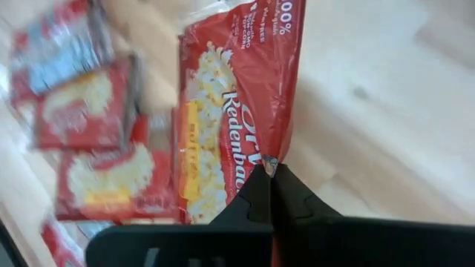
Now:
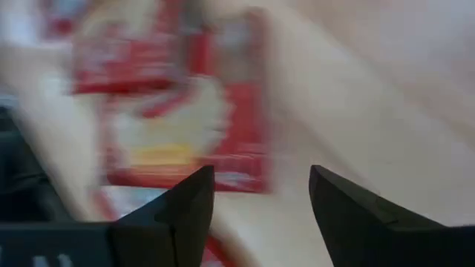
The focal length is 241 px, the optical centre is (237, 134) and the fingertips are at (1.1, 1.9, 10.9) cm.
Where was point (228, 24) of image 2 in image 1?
[158, 114]
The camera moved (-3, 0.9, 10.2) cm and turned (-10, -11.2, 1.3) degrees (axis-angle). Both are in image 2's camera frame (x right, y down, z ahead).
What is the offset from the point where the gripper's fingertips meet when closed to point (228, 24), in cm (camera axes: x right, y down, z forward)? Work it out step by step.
In image 1: (158, 114)
Lens distortion: small
Corrected for the turn = (158, 114) rotated by (10, 11.2, -1.3) degrees = (205, 74)
Parallax in y = 74 - 24 = 50 px
Pixels from centre = 74 - 134 = -60 px
Depth = (focal length * move down - pixels from centre * move ahead) / parallax = (241 * 0.9 - (-60) * 10.2) / 50 = (216.9 - (-612)) / 50 = 828.9 / 50 = 16.6 cm
Right of the camera = (x - centre x) * depth / focal length = (228 - 237) * 16.6 / 241 = -0.6 cm
Down from the camera = (y - centre y) * depth / focal length = (24 - 134) * 16.6 / 241 = -7.6 cm
From the fingertips = (right, down, depth) - fingertips = (-0.6, -7.6, 16.6) - (1.1, 1.9, 10.9) = (-1.7, -9.5, 5.7) cm
Between the fingers? no
